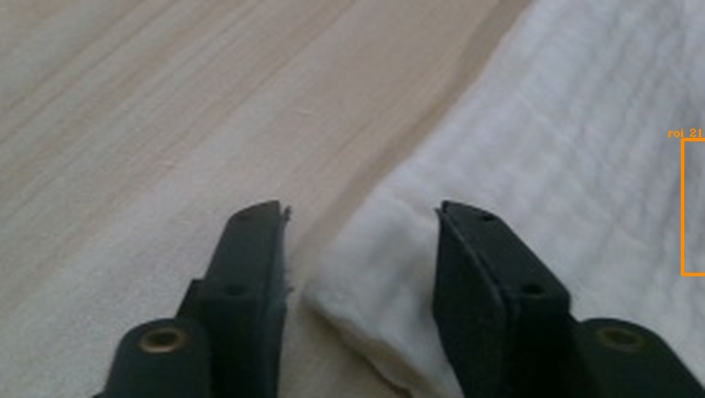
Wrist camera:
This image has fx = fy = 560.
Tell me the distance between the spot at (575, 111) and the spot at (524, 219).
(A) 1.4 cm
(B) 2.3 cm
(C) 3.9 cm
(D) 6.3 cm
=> C
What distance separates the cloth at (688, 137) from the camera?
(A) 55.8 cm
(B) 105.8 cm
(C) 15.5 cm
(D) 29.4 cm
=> C
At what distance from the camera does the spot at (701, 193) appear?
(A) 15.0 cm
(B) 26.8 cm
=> A
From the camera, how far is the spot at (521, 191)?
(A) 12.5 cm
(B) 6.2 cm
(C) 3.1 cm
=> A
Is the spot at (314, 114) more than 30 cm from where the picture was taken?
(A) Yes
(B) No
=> B
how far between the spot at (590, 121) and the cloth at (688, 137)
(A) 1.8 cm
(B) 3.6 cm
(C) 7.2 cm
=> B
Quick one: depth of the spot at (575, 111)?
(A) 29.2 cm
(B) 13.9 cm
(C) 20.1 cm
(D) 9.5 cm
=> B
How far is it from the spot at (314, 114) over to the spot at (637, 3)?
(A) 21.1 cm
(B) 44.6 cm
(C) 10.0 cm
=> C
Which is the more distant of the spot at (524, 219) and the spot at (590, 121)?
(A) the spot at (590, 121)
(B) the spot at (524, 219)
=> A
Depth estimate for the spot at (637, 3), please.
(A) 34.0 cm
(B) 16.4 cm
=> B
